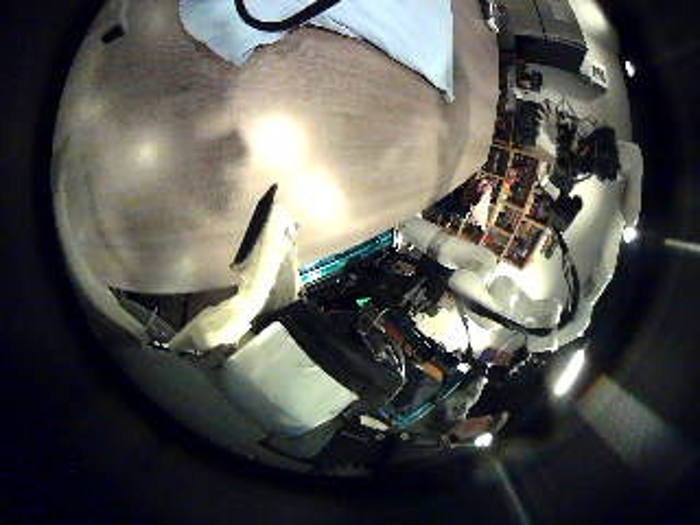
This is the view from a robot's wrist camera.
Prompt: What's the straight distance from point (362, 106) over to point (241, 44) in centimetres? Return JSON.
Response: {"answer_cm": 16.5}

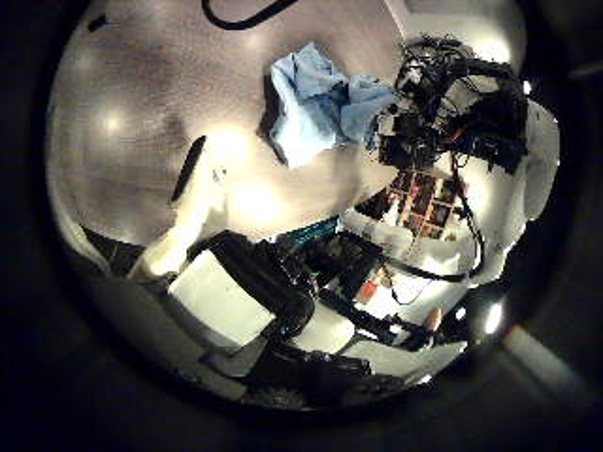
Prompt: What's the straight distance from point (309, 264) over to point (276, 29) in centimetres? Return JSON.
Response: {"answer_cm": 71.1}

